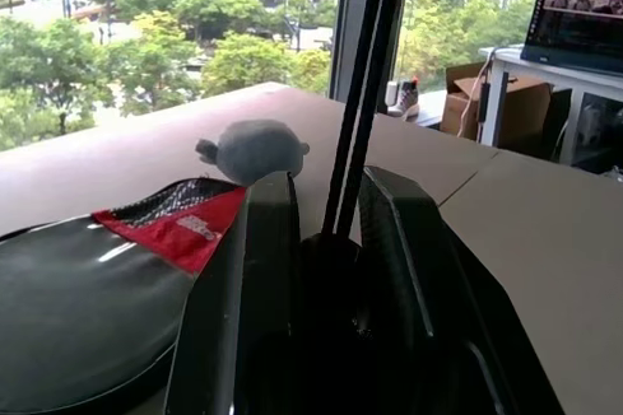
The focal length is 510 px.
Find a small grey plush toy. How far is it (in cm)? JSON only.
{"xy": [252, 149], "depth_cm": 43.7}
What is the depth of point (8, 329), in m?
0.281
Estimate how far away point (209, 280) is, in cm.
6.8
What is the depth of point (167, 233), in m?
0.361
